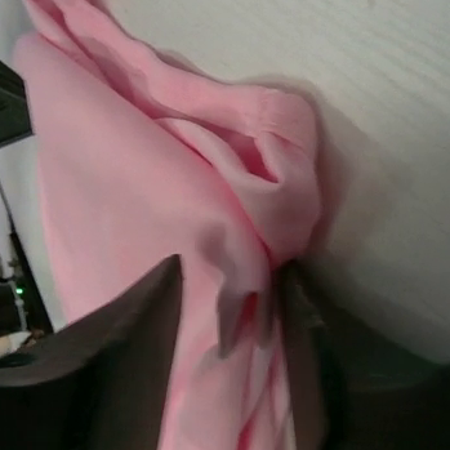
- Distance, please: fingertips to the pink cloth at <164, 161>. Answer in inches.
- About 1.8 inches.
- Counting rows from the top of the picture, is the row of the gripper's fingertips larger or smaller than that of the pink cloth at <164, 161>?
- Larger.
